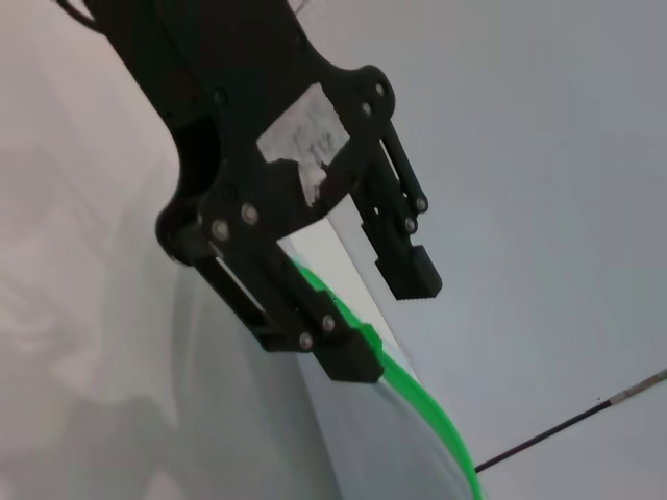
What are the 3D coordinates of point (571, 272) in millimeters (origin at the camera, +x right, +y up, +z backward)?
(155, -14, -427)

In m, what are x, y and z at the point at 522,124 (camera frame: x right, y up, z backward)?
(0.131, 0.091, -0.456)

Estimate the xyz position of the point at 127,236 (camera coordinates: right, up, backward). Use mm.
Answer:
(-118, 8, -352)

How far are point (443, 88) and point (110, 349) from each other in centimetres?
32.7

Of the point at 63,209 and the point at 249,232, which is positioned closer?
the point at 249,232

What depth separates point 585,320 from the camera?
419 mm

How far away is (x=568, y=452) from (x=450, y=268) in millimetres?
152

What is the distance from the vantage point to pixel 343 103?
0.143 meters

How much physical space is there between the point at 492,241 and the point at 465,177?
5.5cm

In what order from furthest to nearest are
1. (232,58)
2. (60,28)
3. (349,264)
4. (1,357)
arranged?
(349,264) > (60,28) > (1,357) > (232,58)

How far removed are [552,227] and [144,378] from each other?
285 millimetres

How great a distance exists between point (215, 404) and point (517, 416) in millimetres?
227

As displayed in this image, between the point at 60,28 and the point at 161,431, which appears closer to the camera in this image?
the point at 161,431

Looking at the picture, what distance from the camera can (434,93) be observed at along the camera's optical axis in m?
0.507

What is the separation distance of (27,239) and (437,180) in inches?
11.87

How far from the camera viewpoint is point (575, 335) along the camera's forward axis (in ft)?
1.386

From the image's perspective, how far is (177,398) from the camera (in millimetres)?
312

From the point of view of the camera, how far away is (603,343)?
0.410 m

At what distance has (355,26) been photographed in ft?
1.862

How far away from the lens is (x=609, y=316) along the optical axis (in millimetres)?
409

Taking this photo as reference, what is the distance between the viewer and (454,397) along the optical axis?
18.87 inches

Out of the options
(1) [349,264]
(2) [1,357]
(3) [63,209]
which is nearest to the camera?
(2) [1,357]

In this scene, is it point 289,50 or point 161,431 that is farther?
point 161,431
